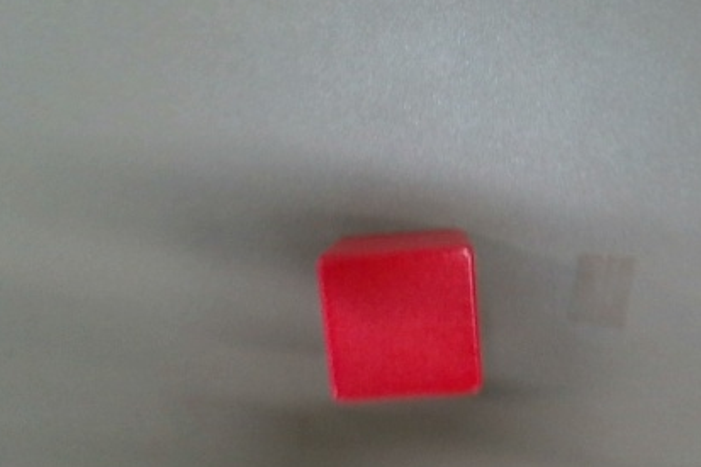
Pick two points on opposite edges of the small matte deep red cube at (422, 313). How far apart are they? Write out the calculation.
Physical size ≈ 5.0 cm
Edges: (325, 320), (476, 310)
Apparent size = √((476 − 325)² + (320 − 310)²) = 151 px
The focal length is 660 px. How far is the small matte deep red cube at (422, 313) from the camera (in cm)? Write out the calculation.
Depth = focal length × physical size / apparent size = 660 × 5.0 / 151 = 21.9 cm
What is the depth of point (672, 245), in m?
0.260
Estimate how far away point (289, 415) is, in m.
0.275
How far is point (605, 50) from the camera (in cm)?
24.5
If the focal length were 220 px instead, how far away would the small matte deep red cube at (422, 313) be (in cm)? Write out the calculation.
Depth = focal length × physical size / apparent size = 220 × 5.0 / 151 = 7.3 cm
